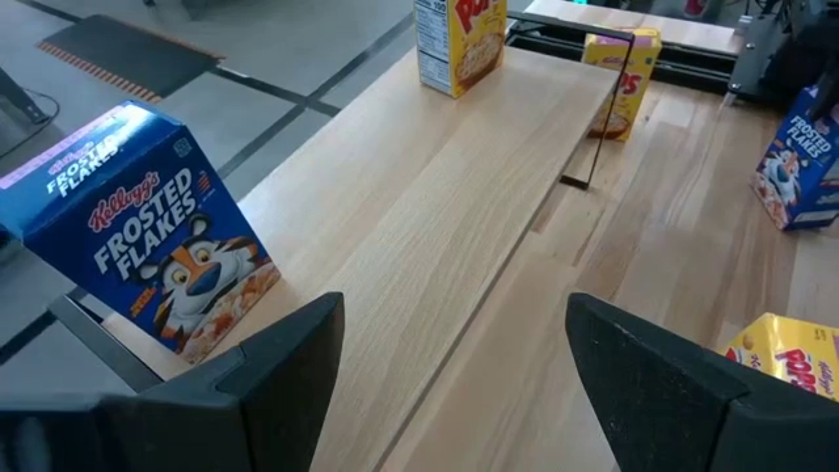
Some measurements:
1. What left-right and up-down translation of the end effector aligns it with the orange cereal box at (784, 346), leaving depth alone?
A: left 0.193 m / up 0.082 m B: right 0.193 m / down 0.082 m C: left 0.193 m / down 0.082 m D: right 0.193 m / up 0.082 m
B
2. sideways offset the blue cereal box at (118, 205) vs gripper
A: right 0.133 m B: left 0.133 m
B
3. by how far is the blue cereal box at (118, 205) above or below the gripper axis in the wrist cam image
up 0.010 m
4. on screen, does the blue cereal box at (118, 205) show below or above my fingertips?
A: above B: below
A
